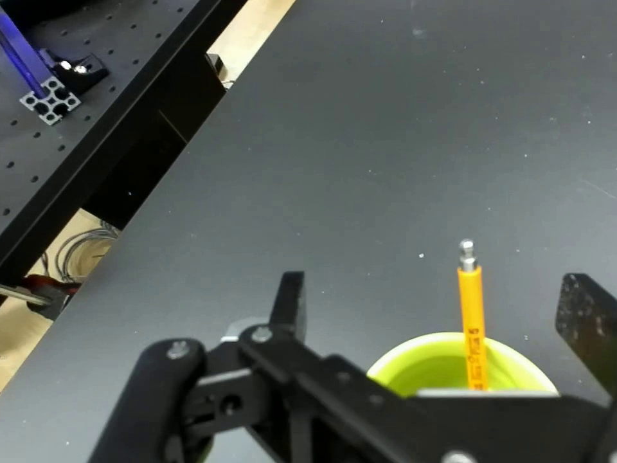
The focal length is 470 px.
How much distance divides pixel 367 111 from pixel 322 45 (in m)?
0.082

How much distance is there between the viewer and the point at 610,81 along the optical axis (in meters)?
0.321

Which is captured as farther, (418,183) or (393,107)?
(393,107)

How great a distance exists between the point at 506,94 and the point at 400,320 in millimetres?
186

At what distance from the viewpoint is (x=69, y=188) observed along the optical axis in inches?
15.13

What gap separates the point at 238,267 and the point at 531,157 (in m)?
0.216

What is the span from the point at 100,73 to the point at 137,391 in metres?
0.364

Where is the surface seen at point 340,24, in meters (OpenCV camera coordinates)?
(0.028, -0.177, 0.403)

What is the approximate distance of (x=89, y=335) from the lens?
13.42 inches

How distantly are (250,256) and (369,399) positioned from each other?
10.06 inches

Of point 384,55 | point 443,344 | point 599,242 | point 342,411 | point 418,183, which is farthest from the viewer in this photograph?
point 384,55

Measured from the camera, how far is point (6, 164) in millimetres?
386

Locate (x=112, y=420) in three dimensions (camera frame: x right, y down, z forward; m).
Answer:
(-0.036, 0.035, 0.090)

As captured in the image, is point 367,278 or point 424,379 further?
point 367,278

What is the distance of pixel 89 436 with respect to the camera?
1.024ft

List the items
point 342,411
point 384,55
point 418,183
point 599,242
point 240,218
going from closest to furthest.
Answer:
point 342,411 → point 599,242 → point 418,183 → point 240,218 → point 384,55

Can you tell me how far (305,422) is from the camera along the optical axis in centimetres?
9.6

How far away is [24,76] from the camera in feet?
1.232

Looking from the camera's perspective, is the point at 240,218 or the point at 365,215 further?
the point at 240,218

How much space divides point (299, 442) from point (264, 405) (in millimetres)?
21

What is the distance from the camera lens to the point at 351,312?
0.987 ft

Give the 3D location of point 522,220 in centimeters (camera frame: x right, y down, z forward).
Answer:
(13.9, -0.7, 29.7)

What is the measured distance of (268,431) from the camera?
11.3 cm
